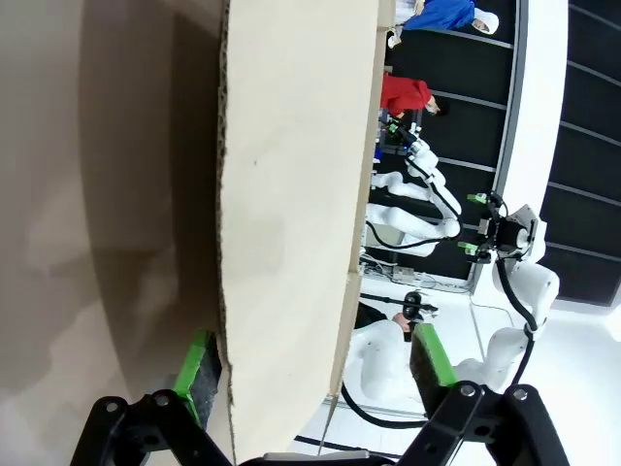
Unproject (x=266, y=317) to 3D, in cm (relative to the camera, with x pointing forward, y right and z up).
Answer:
(14.5, -1.8, -3.4)

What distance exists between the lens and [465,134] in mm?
4297

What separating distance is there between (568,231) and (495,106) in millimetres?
2188

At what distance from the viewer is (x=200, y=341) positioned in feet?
0.437

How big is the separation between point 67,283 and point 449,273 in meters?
5.632

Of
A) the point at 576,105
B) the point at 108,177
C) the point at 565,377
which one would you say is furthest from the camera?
the point at 576,105

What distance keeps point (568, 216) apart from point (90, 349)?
5644 millimetres

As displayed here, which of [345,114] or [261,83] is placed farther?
[345,114]

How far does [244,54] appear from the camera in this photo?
0.091 meters

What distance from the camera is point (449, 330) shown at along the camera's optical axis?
14.268 feet

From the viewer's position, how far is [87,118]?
114 millimetres

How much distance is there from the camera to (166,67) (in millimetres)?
153

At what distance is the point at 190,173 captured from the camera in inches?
7.93

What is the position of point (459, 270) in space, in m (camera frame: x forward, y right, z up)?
(5.171, 2.349, -0.504)

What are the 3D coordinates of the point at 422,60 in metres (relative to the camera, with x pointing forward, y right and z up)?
(4.037, 1.474, 2.323)

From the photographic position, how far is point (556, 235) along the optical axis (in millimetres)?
4347

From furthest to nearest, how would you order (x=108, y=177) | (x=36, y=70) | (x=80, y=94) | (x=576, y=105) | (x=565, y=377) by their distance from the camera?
1. (x=576, y=105)
2. (x=565, y=377)
3. (x=108, y=177)
4. (x=80, y=94)
5. (x=36, y=70)

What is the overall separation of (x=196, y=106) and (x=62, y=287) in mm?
128

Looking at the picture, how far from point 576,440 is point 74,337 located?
165.44 inches

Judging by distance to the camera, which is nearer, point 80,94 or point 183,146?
point 80,94

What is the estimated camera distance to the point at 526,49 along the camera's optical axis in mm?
3415

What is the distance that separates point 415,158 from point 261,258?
190.1cm

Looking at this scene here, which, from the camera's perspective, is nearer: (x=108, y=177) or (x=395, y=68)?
(x=108, y=177)
